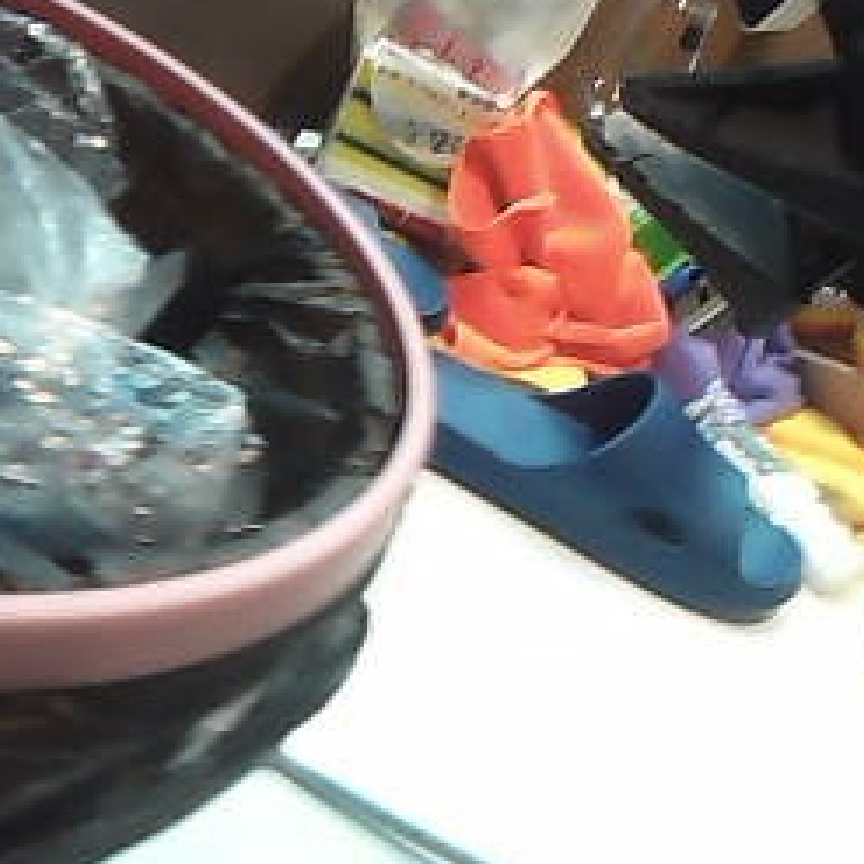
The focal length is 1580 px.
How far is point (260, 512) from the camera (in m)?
0.279
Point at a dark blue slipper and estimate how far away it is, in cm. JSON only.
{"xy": [603, 466], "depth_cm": 85.4}
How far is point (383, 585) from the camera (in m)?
0.753
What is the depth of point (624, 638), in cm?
82.3
